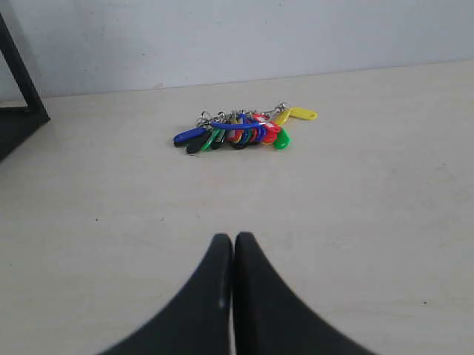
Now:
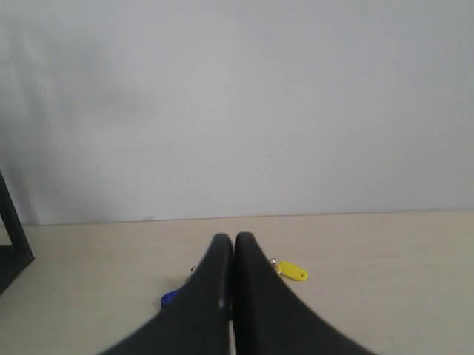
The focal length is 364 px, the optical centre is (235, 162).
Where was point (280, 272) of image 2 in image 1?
[289, 115]
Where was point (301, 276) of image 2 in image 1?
[310, 116]
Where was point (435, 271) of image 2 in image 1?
[451, 104]
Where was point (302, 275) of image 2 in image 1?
[312, 115]
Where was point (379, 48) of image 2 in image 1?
out of view
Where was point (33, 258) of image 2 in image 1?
[49, 119]
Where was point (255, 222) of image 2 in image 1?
[268, 83]
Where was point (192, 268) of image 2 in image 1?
[203, 119]
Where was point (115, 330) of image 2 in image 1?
[131, 163]
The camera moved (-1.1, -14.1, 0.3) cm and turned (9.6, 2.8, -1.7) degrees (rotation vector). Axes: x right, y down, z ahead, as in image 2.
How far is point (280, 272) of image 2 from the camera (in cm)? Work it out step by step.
In image 1: (289, 115)
Lens distortion: small
Corrected for the turn = (289, 115) rotated by (-9.6, -2.8, 1.7) degrees = (271, 178)
Disparity in y = 178 - 272 = -94 px
Pixels from centre = 178 - 162 = 16 px
Depth = (focal length · move down - pixels from centre · move ahead) / disparity = (364 · (-14.1) - 16 · 0.3) / (-94) = (-5132.4 - 4.8) / (-94) = -5137.2 / (-94) = 54.7 cm
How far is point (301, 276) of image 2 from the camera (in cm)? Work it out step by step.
In image 1: (310, 116)
Lens distortion: small
Corrected for the turn = (310, 116) rotated by (-9.6, -2.8, 1.7) degrees = (292, 179)
Disparity in y = 179 - 276 = -97 px
Pixels from centre = 179 - 162 = 17 px
Depth = (focal length · move down - pixels from centre · move ahead) / disparity = (364 · (-14.1) - 17 · 0.3) / (-97) = (-5132.4 - 5.1) / (-97) = -5137.5 / (-97) = 53.0 cm
